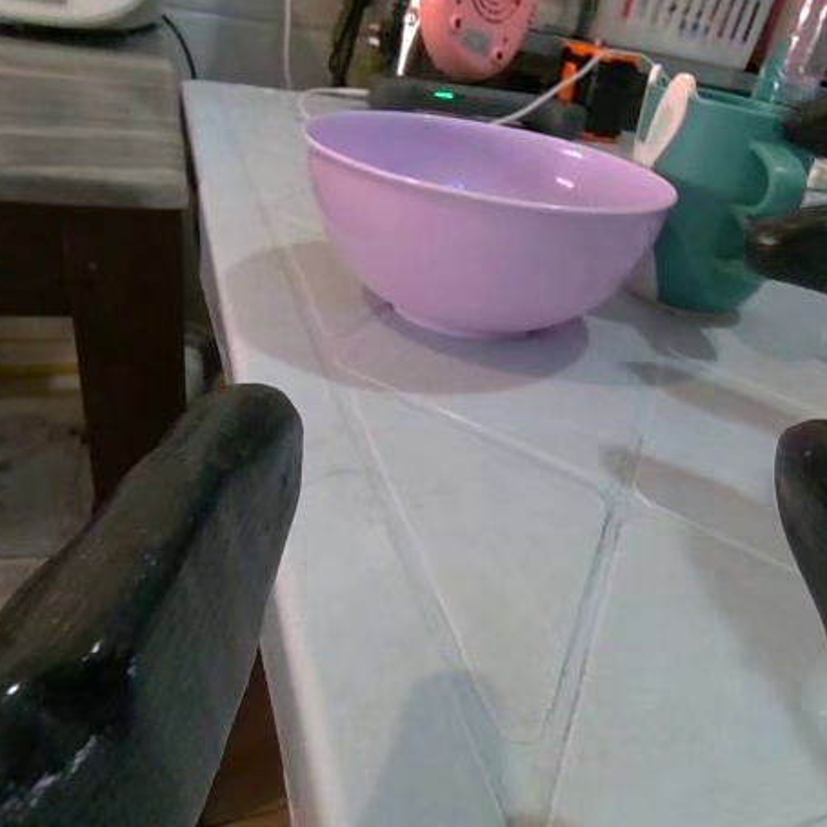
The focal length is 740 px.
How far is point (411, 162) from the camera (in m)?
0.322
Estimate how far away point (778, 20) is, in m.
0.813
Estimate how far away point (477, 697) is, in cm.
14.7
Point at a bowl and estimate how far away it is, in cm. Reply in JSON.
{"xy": [491, 231], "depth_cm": 21.8}
